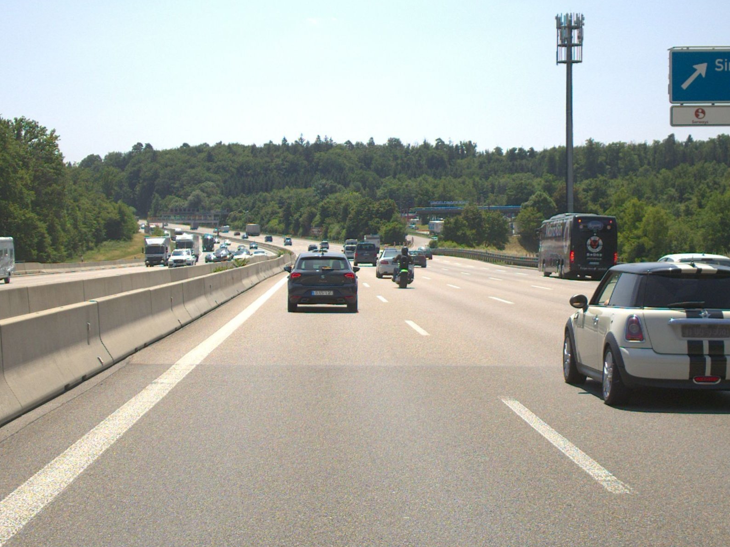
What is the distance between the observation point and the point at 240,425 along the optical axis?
13.8 m

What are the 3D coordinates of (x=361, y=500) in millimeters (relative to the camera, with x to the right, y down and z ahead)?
(-22, 1401, 9798)

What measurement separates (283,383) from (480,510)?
350 inches

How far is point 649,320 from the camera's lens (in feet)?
47.1

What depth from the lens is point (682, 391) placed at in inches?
536

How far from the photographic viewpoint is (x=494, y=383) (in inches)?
722

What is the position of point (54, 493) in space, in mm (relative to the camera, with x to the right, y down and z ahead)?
(-1960, 1382, 9939)

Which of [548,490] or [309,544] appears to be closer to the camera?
[309,544]

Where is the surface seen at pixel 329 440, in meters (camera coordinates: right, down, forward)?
(-0.29, 1.34, 12.82)

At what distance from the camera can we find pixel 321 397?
54.0ft

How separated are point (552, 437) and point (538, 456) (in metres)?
1.31

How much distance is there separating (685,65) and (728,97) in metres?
2.09

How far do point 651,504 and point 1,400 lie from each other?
5863mm

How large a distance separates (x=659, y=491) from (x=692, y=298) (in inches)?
157

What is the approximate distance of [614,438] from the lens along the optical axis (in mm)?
13109

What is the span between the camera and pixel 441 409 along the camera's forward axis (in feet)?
49.9

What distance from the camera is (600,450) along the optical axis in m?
12.2

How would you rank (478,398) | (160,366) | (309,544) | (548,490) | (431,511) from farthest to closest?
(160,366) → (478,398) → (548,490) → (431,511) → (309,544)

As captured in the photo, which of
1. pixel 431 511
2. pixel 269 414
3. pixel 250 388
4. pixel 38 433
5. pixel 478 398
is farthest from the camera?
pixel 250 388

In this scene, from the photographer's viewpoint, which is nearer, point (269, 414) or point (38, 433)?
point (38, 433)

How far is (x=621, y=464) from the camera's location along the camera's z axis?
37.3 feet

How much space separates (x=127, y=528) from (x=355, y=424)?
5369 millimetres
